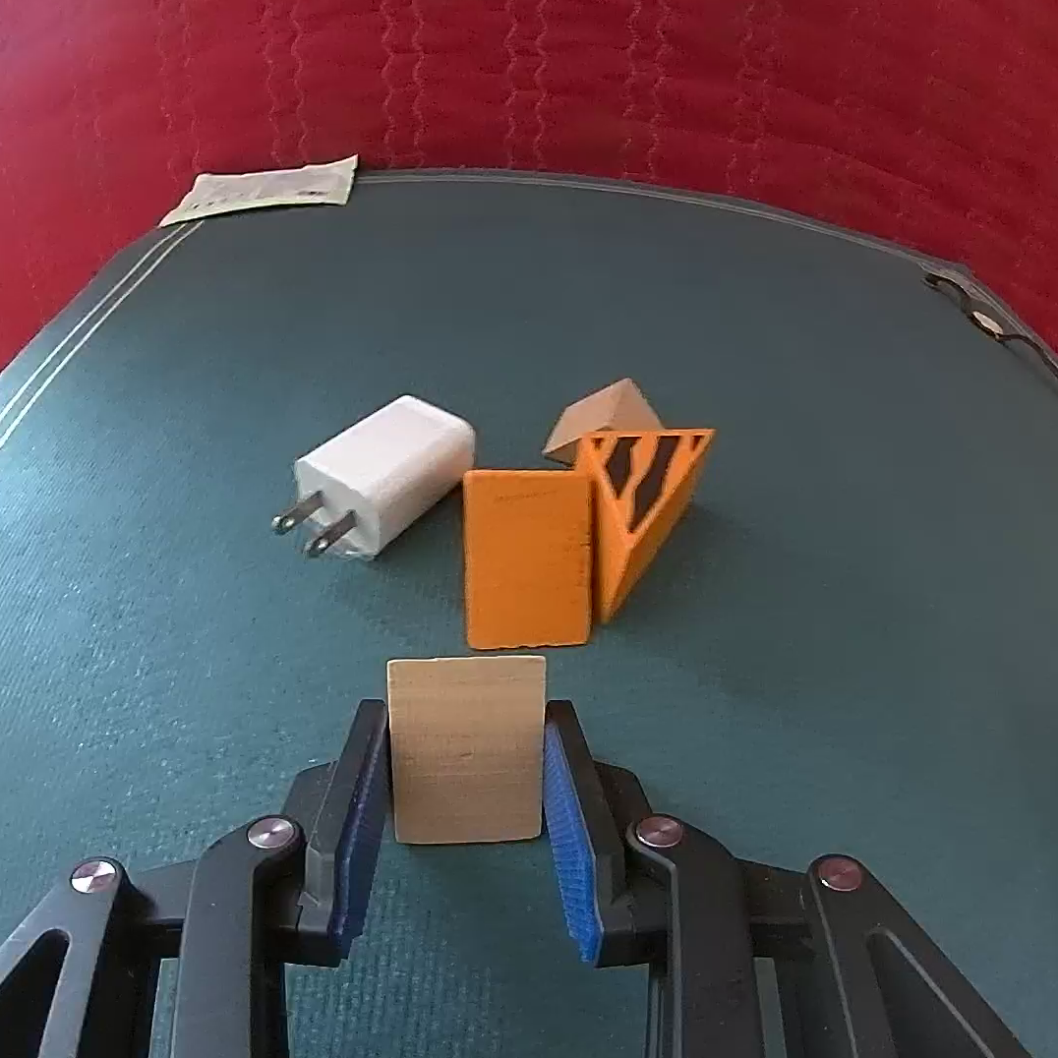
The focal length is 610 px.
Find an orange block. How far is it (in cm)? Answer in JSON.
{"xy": [525, 523], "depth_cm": 14.4}
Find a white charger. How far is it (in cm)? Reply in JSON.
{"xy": [367, 484], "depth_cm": 15.0}
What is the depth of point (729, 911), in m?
0.061
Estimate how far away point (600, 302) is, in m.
0.276
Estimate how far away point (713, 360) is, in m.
0.246
